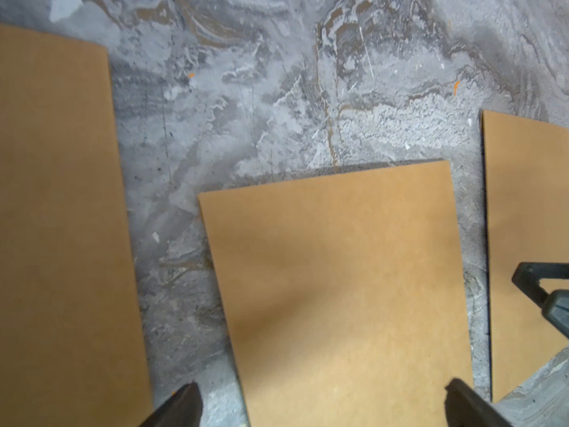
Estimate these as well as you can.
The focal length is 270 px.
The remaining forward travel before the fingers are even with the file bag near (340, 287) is 58 millimeters.
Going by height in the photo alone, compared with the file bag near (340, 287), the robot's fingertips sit lower.
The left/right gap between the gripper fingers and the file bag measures 10 millimeters right.
